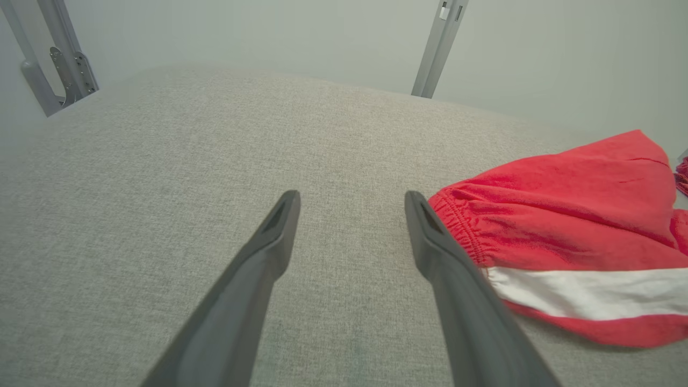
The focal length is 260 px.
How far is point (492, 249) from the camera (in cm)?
16.8
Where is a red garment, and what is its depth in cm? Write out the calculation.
Location: (562, 221)
Edges: (545, 155), (591, 339)
Size in pixels = √((591 - 545)² + (339 - 155)²) = 190 px
Physical size ≈ 13.4 cm
Distance = focal length · physical size / size in pixels = 260 · 13.4 / 190 = 18.3 cm
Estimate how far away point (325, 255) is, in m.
0.190
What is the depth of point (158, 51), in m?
0.723
